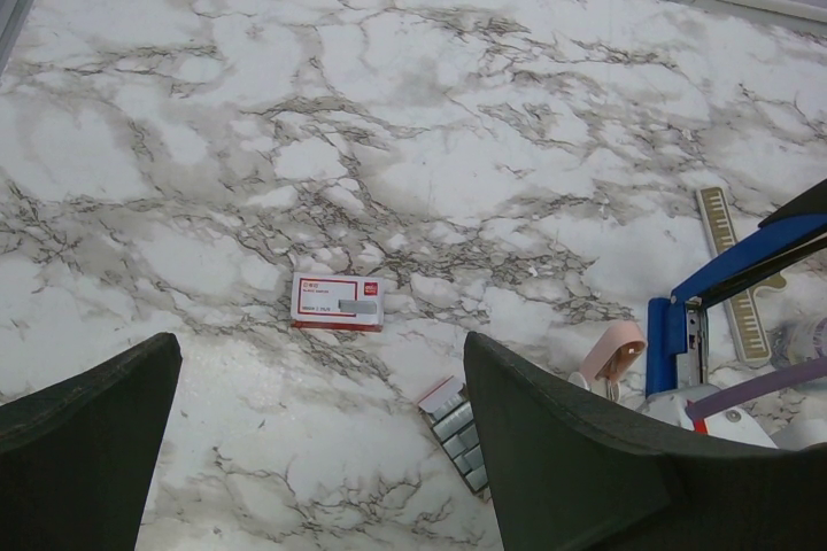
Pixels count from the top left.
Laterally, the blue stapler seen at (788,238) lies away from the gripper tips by 27 centimetres to the right.
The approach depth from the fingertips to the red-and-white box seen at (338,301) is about 14 centimetres.
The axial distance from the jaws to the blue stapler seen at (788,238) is 12 centimetres.
